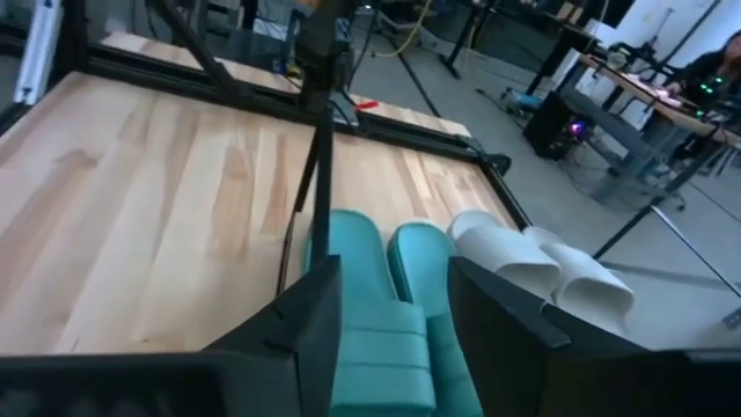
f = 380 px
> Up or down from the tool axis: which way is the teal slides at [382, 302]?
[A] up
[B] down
[B]
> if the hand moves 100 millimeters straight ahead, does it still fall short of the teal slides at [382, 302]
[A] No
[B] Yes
[B]
